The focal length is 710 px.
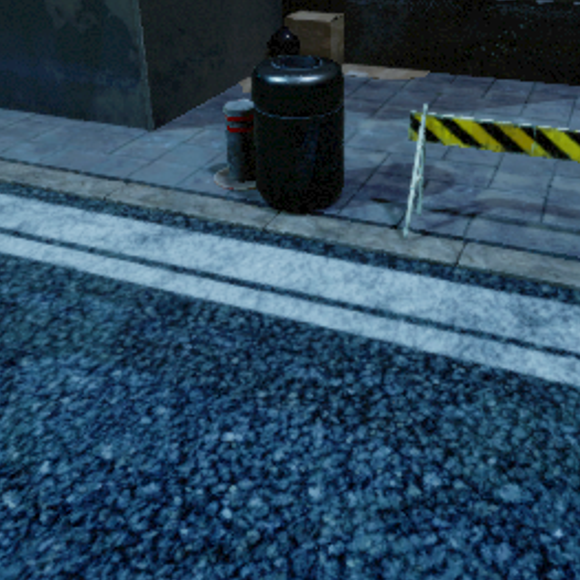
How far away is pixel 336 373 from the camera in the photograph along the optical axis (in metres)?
3.33

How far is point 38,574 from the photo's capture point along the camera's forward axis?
2527mm

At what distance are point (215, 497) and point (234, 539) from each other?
21cm

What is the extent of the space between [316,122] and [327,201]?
58 cm

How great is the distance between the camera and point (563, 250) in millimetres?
4106

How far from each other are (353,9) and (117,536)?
6.34 meters

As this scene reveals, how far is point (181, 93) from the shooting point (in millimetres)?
6320

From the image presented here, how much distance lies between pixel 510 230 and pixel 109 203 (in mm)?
2736

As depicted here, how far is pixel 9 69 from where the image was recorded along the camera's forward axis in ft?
20.9

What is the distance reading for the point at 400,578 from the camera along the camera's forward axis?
2438 mm

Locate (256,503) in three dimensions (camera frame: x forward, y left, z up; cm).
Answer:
(273, 11, -77)

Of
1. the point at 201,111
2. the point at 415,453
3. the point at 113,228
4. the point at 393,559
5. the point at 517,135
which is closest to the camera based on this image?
the point at 393,559

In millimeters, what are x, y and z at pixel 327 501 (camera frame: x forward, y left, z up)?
(2717, -149, -768)

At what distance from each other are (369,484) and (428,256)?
5.72 ft

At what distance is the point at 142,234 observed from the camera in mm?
4551

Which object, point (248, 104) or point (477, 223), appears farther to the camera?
point (248, 104)

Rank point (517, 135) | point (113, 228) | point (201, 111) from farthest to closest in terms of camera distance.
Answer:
point (201, 111) > point (113, 228) > point (517, 135)

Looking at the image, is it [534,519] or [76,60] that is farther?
[76,60]

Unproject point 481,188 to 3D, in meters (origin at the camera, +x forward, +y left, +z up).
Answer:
(4.87, -1.37, 0.73)

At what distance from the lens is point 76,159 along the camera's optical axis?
18.1ft

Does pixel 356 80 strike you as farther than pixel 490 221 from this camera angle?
Yes

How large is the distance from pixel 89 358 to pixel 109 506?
3.06 ft

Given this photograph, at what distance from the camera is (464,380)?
325cm
